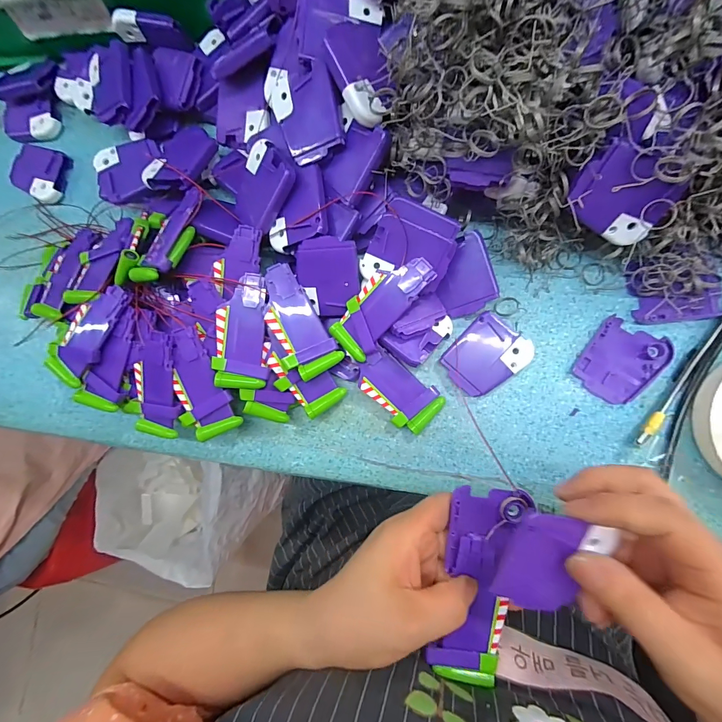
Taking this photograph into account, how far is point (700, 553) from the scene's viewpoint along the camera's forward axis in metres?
0.156

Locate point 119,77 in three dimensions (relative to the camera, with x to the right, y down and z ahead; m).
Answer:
(-0.217, -0.254, 0.321)

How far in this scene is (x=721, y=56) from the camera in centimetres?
19.7

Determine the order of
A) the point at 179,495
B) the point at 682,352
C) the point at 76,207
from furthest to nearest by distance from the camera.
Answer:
the point at 179,495
the point at 76,207
the point at 682,352

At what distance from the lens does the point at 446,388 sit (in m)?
0.299

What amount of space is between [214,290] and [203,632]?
25.1 centimetres

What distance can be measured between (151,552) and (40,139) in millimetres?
675

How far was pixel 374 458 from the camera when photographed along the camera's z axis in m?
0.305

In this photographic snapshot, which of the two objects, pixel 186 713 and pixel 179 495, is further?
pixel 179 495

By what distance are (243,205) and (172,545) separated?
2.251ft

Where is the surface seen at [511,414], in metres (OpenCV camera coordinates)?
(0.122, 0.043, 0.290)

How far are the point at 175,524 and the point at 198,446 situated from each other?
51.9 centimetres

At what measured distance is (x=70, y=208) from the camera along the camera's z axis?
36.3 centimetres

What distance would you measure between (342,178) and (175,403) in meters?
0.222

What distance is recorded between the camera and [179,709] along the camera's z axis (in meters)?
0.236

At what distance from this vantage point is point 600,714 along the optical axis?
8.10 inches

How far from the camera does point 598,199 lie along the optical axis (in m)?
0.234

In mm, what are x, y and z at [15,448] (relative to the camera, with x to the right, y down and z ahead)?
(-535, 135, 555)

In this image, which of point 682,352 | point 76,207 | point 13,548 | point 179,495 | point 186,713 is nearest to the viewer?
point 186,713

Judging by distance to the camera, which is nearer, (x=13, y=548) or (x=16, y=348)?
(x=16, y=348)

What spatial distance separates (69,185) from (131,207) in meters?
0.087

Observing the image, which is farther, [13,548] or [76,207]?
[13,548]

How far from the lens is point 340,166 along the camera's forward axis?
0.894 ft
